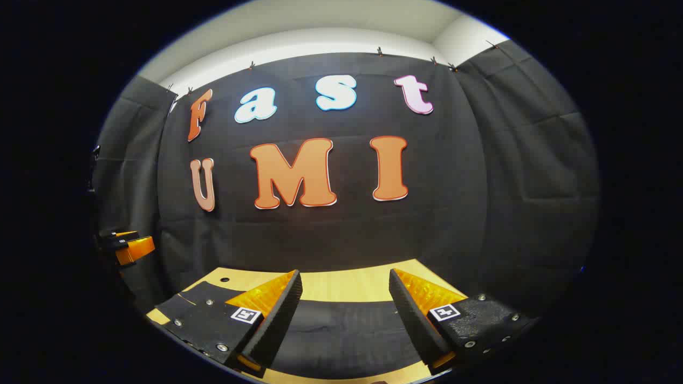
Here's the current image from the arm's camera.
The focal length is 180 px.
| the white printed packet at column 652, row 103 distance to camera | not in this picture |
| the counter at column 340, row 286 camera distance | 61.9 cm |
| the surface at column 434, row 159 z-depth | 78.2 cm |
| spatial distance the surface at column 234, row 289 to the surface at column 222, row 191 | 52.3 cm |
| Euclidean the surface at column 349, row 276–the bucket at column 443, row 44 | not found |
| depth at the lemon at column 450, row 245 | not in this picture |
